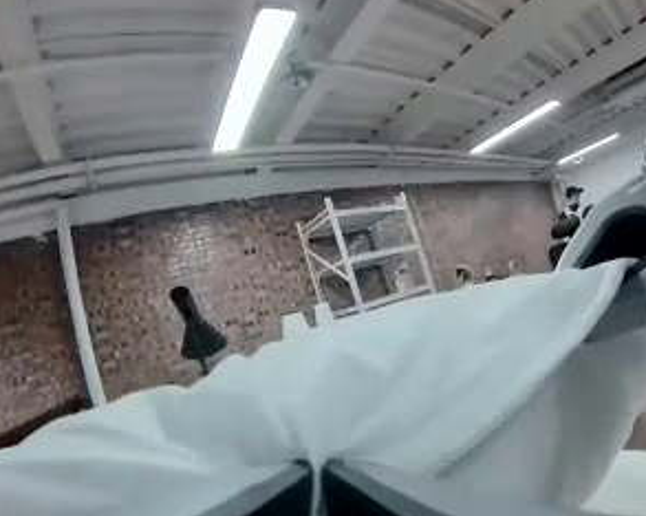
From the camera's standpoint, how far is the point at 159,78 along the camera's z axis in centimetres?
213.7

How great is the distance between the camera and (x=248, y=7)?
185.5 cm

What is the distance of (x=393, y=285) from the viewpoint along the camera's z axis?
12.259 feet

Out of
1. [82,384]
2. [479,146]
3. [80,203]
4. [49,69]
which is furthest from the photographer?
[479,146]

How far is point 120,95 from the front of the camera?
6.975ft

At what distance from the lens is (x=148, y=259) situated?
2.692 m

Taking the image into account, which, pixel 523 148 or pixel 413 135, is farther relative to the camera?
pixel 523 148

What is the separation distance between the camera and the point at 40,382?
199.4 cm

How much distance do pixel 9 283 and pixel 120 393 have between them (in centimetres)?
130.9

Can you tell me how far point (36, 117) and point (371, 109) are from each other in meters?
3.037

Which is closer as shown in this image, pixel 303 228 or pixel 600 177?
pixel 303 228

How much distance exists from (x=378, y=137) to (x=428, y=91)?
899 mm

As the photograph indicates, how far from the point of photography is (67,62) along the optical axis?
1.318 metres

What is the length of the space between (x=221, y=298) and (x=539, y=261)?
5.408 meters

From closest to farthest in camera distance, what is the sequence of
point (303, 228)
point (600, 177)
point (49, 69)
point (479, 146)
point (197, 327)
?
point (197, 327)
point (49, 69)
point (303, 228)
point (479, 146)
point (600, 177)

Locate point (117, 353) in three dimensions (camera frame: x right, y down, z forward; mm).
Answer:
(-1659, 749, 2346)

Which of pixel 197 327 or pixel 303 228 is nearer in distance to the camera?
pixel 197 327

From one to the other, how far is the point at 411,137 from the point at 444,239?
143.7 centimetres

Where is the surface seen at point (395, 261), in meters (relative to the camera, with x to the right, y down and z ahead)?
(0.842, 0.031, 3.833)

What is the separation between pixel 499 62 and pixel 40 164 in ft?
13.519

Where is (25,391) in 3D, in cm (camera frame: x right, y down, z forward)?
(-231.6, 98.2, 191.3)

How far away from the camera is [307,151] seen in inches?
124.78

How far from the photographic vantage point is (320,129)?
3587mm
